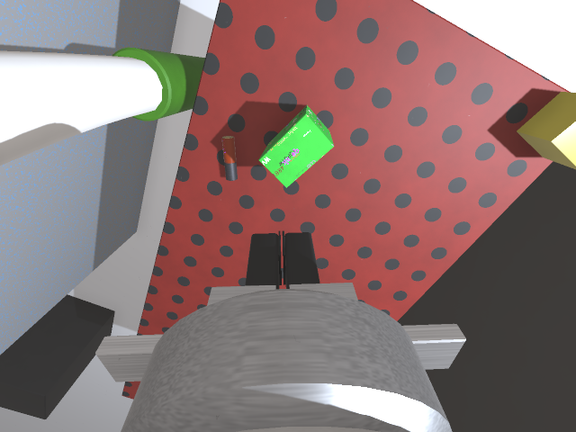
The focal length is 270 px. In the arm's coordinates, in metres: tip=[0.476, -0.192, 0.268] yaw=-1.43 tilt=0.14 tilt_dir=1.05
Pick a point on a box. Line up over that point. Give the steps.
Box: at (297, 147)
Going straight down, the gripper lands at: (299, 145)
Gap right in the image ≈ -0.002 m
Gap up in the image ≈ -0.003 m
Image right, in the arm's axes = (cos(yaw), sin(yaw)) = (cos(-1.43), sin(-1.43)) = (0.140, -0.990)
Image up, in the arm's axes = (-sin(yaw), cos(yaw)) = (0.990, 0.140)
Move = gap right * image right + gap up * image up = -0.002 * (0.140, -0.990) + (-0.003) * (0.990, 0.140) = (-0.003, 0.002) m
Goal = tip + move = (0.476, -0.192) + (-0.003, 0.002) = (0.473, -0.190) m
Length of the move = sqrt((-0.003)^2 + 0.002^2) = 0.004 m
Already lined up (within 0.02 m)? 0.004 < 0.02, so yes
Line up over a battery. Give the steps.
Battery: at (229, 157)
Going straight down, the gripper lands at: (299, 145)
Gap right in the image ≈ -0.106 m
Gap up in the image ≈ -0.038 m
Image right, in the arm's axes = (cos(yaw), sin(yaw)) = (cos(-1.43), sin(-1.43)) = (0.140, -0.990)
Image up, in the arm's axes = (-sin(yaw), cos(yaw)) = (0.990, 0.140)
Move = gap right * image right + gap up * image up = -0.106 * (0.140, -0.990) + (-0.038) * (0.990, 0.140) = (-0.052, 0.100) m
Goal = tip + move = (0.476, -0.192) + (-0.052, 0.100) = (0.424, -0.092) m
Length of the move = sqrt((-0.052)^2 + 0.100^2) = 0.113 m
Already lined up (within 0.02 m)? 0.113 >= 0.02, so no
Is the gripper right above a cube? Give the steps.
Cube: at (554, 130)
Going straight down, the gripper lands at: (299, 145)
Gap right in the image ≈ 0.303 m
Gap up in the image ≈ 0.012 m
Image right, in the arm's axes = (cos(yaw), sin(yaw)) = (cos(-1.43), sin(-1.43)) = (0.140, -0.990)
Image up, in the arm's axes = (-sin(yaw), cos(yaw)) = (0.990, 0.140)
Move = gap right * image right + gap up * image up = 0.303 * (0.140, -0.990) + 0.012 * (0.990, 0.140) = (0.054, -0.298) m
Goal = tip + move = (0.476, -0.192) + (0.054, -0.298) = (0.530, -0.490) m
Length of the move = sqrt(0.054^2 + (-0.298)^2) = 0.303 m
Lined up (within 0.02 m)? 0.303 >= 0.02, so no
